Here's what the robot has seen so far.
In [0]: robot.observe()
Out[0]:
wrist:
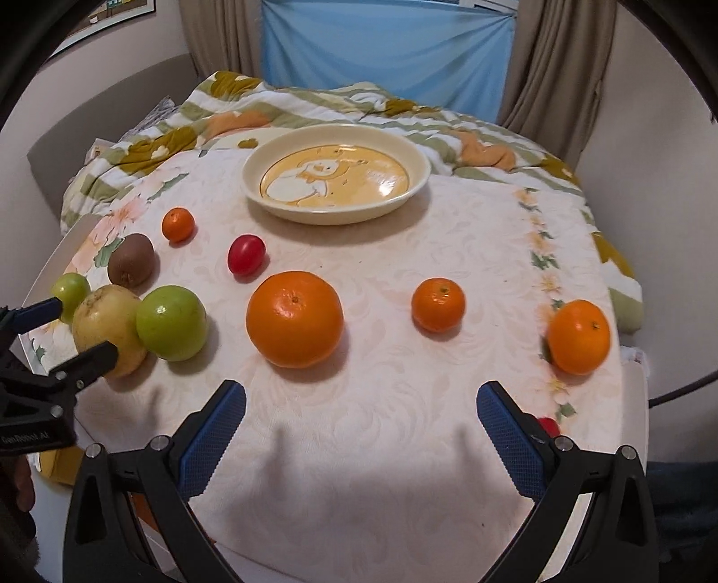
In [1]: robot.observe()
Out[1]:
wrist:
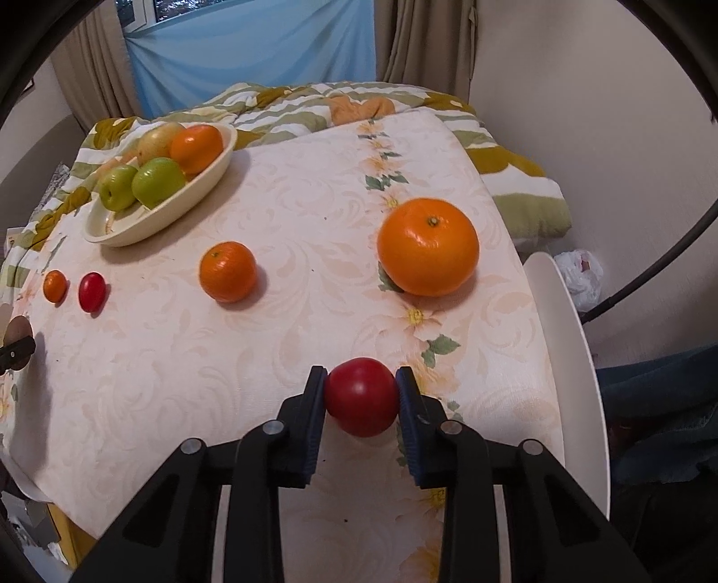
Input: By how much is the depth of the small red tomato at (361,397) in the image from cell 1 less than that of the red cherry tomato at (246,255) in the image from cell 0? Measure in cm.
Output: 10.0 centimetres
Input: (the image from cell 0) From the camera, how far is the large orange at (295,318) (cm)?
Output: 14.2 centimetres
